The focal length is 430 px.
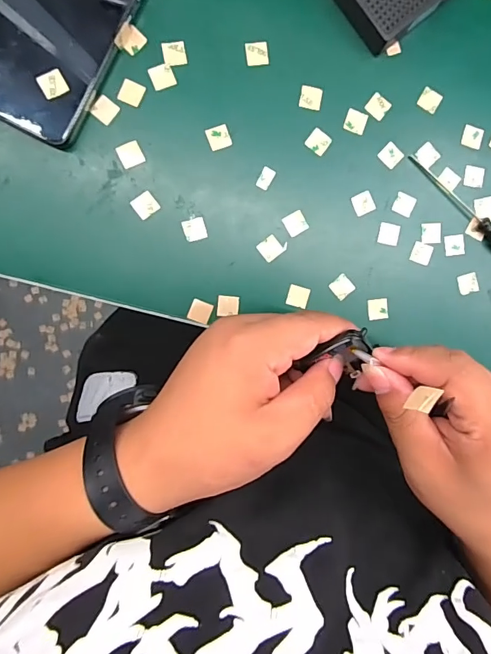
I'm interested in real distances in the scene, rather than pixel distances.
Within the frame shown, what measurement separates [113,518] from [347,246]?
226 millimetres

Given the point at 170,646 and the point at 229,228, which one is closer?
the point at 170,646

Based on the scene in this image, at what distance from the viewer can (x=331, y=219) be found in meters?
0.311

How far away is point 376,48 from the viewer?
11.23 inches

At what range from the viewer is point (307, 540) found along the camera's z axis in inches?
10.10

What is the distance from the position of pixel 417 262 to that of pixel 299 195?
10.5cm

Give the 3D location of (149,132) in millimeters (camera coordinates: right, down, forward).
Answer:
(-67, -140, 303)

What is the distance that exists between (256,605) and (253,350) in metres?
0.116

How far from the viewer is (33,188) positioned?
12.21 inches

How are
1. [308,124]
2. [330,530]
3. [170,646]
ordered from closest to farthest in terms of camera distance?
[170,646], [330,530], [308,124]

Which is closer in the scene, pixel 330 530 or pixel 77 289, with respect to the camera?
pixel 330 530

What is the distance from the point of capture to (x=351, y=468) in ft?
1.042

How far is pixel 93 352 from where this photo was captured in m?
0.497

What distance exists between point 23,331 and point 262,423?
97.8 cm

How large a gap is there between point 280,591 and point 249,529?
3.9cm

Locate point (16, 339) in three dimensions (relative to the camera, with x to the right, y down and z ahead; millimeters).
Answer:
(-513, 19, 1063)

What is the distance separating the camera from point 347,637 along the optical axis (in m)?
0.215

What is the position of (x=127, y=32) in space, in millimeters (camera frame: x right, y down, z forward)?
(-79, -202, 286)

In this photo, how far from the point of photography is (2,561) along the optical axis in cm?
25.6

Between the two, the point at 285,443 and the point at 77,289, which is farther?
the point at 77,289

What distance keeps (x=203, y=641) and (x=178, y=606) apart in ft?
0.061

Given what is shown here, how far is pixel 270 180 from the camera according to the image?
307 millimetres

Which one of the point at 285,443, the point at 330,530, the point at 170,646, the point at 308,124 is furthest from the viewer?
the point at 308,124
